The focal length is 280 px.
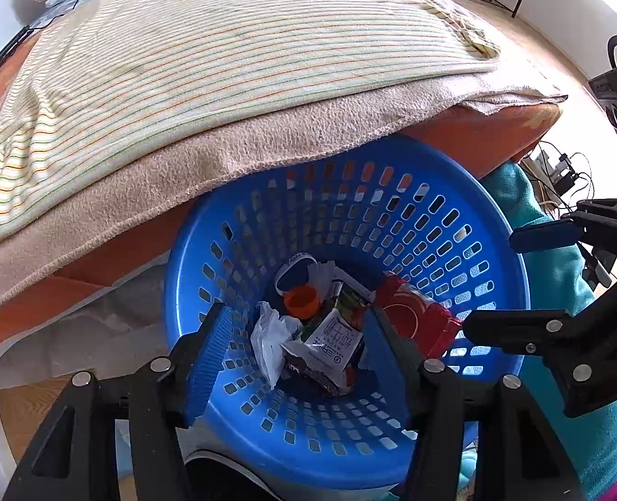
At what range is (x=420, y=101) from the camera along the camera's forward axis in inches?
5.61

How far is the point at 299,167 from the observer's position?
216 millimetres

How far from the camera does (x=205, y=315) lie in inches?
7.11

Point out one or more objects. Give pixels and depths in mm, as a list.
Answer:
- blue perforated basket [432, 206]: 232 mm
- bed [202, 87]: 128 mm
- orange cap [303, 300]: 367 mm
- crumpled white wrapper [271, 339]: 296 mm
- red box [415, 323]: 254 mm
- white milk carton [333, 339]: 334 mm

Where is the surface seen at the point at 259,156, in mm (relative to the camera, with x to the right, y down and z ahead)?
(-22, -42, 122)

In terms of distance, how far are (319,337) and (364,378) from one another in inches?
3.37

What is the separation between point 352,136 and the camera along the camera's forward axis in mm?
136

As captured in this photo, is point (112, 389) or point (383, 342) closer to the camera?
point (112, 389)

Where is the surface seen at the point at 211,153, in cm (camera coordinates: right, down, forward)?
(-4.2, -4.2, 11.4)

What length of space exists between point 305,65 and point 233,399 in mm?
207

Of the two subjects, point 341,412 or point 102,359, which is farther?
point 102,359

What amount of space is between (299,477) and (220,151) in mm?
165

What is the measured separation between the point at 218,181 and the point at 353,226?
0.222 metres

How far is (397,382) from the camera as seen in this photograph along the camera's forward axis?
76 millimetres

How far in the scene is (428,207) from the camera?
9.29 inches

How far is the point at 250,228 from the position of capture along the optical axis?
240mm

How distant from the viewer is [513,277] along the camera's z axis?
0.168 m

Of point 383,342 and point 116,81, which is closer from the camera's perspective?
point 383,342
